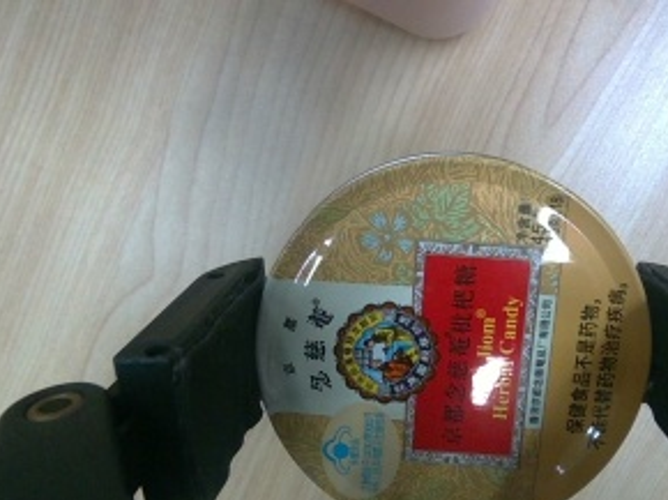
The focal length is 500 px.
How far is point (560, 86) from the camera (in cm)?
18.3
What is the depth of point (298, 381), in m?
0.09
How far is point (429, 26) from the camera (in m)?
0.18
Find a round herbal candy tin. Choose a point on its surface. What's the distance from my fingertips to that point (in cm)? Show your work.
Where the fingertips would meet: at (443, 310), depth ≈ 11.4 cm
Round herbal candy tin: at (457, 337), depth ≈ 8.5 cm
Ahead = object depth - fingertip depth = 8.5 - 11.4 = -2.9 cm
Right of the fingertips ≈ 0.0 cm
Down from the fingertips ≈ 0.3 cm
Total distance = √(ahead² + right² + down²) = √((-2.9)² + 0.0² + 0.3²) = 2.9 cm
